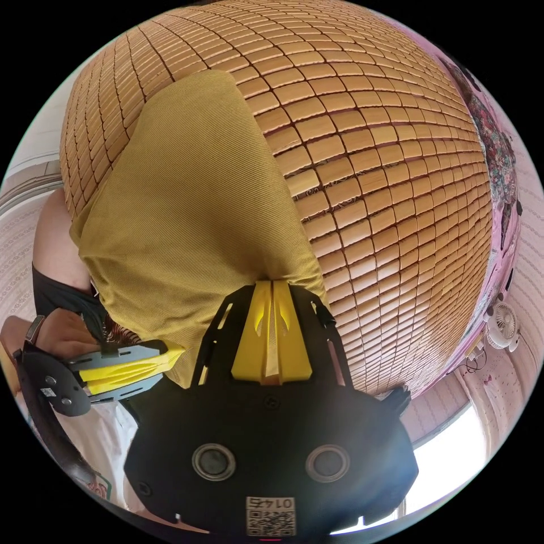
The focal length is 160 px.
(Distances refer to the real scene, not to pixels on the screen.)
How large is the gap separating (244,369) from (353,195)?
6.80 inches

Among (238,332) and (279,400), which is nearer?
(279,400)

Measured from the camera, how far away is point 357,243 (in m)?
0.16

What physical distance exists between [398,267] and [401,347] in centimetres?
21.3

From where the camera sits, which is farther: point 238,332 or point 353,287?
point 353,287

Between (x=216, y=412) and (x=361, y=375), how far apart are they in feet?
1.26

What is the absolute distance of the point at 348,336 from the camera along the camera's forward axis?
232mm

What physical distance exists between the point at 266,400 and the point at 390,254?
0.21 metres

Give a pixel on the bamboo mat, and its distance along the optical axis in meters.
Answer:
(385, 170), 0.120 meters

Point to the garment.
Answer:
[192,215]

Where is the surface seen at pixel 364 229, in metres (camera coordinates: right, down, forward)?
(0.102, -0.052, 0.154)

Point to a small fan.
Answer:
(501, 326)

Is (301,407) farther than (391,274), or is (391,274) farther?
(391,274)

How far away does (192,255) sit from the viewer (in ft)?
0.45

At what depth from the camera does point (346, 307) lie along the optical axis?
20.5 cm

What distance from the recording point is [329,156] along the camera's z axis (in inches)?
4.73

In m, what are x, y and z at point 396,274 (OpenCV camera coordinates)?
(0.174, -0.003, 0.182)

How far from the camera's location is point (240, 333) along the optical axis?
76 mm

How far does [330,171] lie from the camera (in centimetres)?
12.7

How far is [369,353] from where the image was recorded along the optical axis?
9.96 inches
